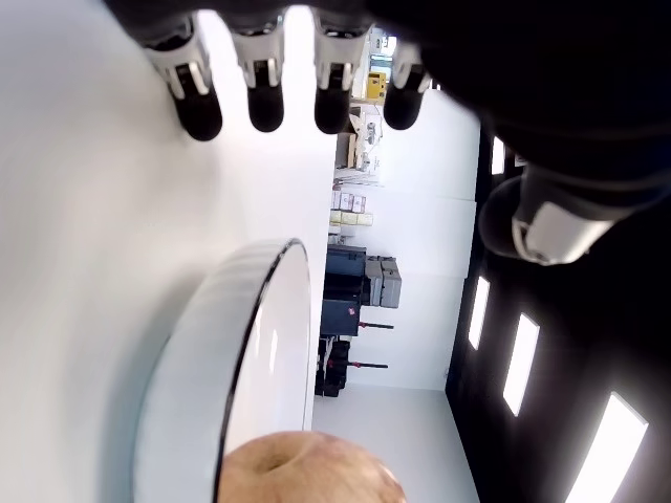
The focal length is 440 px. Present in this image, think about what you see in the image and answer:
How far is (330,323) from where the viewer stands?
4447 mm

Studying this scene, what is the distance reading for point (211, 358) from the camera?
3.68 inches

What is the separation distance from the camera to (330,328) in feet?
14.641

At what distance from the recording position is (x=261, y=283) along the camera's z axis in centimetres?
11.4

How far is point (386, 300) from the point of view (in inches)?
191.19

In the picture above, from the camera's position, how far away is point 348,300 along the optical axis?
14.298 ft

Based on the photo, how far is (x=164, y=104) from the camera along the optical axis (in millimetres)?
117
